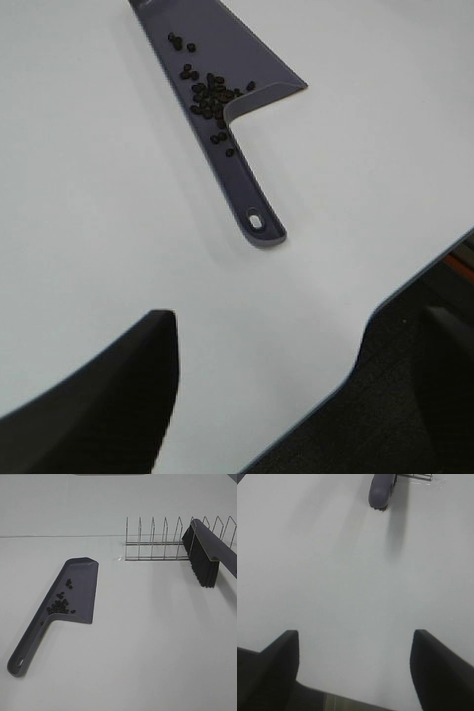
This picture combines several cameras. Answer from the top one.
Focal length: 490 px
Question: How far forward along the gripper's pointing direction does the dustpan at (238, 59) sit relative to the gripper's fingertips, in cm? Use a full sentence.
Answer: In the gripper's forward direction, the gap from the tips to the dustpan at (238, 59) measures 40.2 centimetres.

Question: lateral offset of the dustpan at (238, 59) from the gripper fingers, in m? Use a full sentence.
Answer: Seen from the wrist camera, the dustpan at (238, 59) is offset from the fingertips by 0.049 metres to the left.

